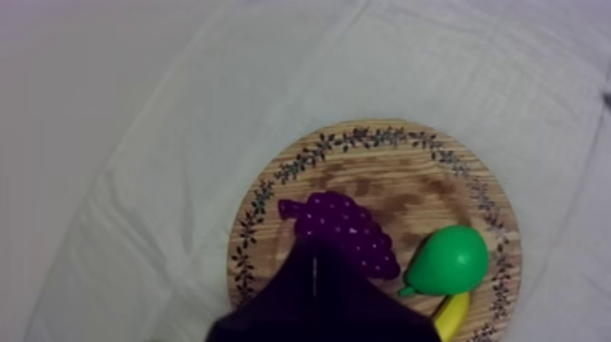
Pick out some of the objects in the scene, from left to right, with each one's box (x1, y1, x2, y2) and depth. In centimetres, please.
round wooden board: [228, 119, 521, 341], 36.9 cm
purple toy grapes: [278, 191, 400, 279], 33.2 cm
green toy pear: [399, 226, 488, 297], 29.1 cm
yellow toy banana: [434, 292, 470, 342], 30.6 cm

